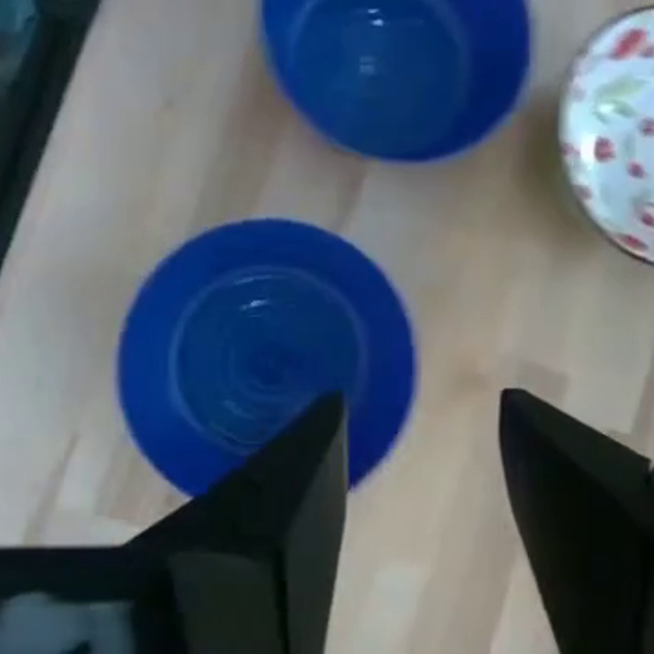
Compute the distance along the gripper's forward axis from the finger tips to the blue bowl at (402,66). Around 8.9 inches forward.
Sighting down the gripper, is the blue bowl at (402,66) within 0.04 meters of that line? no
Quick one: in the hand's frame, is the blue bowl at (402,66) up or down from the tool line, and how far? Move the gripper 2.8 inches up.
